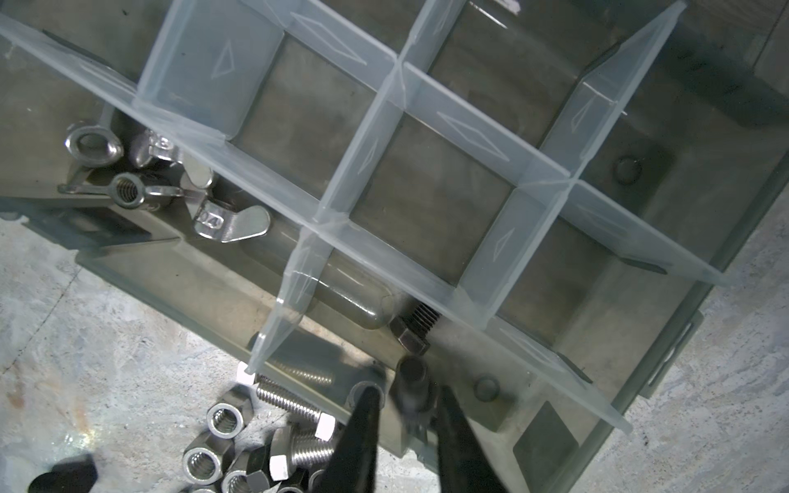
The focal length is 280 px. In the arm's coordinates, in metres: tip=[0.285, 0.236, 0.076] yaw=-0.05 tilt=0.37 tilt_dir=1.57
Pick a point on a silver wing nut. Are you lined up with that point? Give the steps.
Silver wing nut: pixel (231, 222)
Where the gripper would land: (402, 340)
Error right in the picture ≈ -0.088 m
Error up in the picture ≈ 0.055 m
Picture right, in the arm's axes = (cos(yaw), sin(yaw)) = (cos(-0.05), sin(-0.05)) = (0.999, -0.050)
Picture up, in the arm's axes = (-sin(yaw), cos(yaw)) = (0.050, 0.999)
Move = error right × picture right + error up × picture up = -0.088 × (0.999, -0.050) + 0.055 × (0.050, 0.999) = (-0.085, 0.059) m
Goal = tip + move = (0.285, 0.236) + (-0.085, 0.059) = (0.200, 0.295) m
Length of the move = √((-0.085)² + 0.059²) = 0.103 m
Lined up (within 0.02 m)? 0.103 ≥ 0.02, so no
